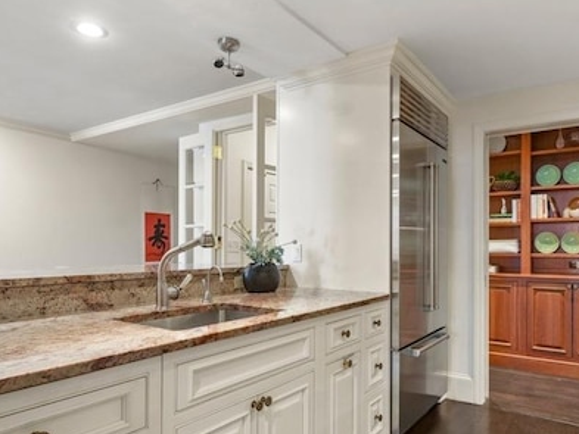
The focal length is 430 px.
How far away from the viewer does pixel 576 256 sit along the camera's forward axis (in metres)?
3.84

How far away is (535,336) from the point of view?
3751mm

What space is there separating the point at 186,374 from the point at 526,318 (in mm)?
3625

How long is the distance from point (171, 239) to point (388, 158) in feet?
12.7

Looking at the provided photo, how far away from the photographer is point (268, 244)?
3222mm

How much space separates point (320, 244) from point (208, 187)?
1.49 meters

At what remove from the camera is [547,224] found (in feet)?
13.3

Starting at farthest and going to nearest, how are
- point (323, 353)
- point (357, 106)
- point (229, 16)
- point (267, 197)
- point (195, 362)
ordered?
point (267, 197) > point (357, 106) > point (229, 16) > point (323, 353) > point (195, 362)

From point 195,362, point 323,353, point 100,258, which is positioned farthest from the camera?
point 100,258

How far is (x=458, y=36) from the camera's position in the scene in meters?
2.35

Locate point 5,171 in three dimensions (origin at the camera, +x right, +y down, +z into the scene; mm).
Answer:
(-2721, -423, 4369)

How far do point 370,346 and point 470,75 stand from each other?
190 cm

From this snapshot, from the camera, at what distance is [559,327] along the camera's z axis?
3651mm

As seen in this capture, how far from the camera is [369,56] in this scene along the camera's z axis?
2508 mm

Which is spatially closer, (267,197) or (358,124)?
(358,124)

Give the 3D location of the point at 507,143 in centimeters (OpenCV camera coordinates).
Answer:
(219, -73, 422)

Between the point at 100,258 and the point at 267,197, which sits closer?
the point at 267,197

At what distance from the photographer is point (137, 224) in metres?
5.38

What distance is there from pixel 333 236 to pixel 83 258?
11.3 ft

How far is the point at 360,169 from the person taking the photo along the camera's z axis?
8.37 feet

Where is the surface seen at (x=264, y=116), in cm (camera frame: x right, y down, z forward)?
(-18, -75, 333)

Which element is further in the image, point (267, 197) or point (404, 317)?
point (267, 197)

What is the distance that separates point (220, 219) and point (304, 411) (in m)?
2.34
